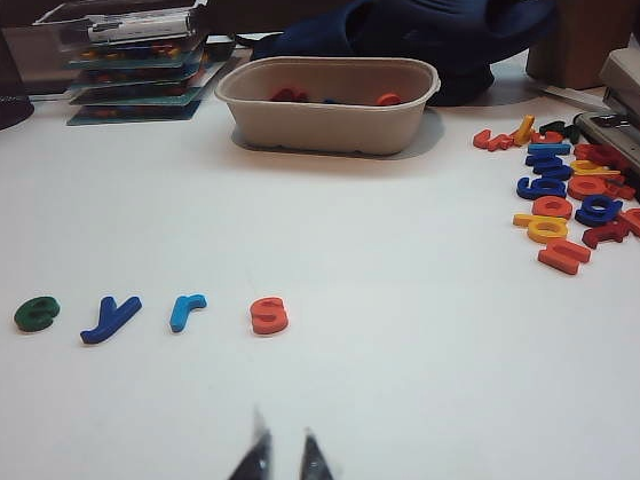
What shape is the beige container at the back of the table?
It is a rectangle with rounded corners.
Which sits in front relative to the camera, the spot at pixel <13, 193> or the spot at pixel <173, 454>? Use a full sentence.
Of the spot at pixel <173, 454> and the spot at pixel <13, 193>, the one nearer the lens is the spot at pixel <173, 454>.
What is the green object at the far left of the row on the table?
It is a green letter e.
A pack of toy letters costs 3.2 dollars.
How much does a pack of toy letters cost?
A pack of toy letters costs 3.2 dollars.
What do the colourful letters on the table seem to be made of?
They seem to be made of plastic.
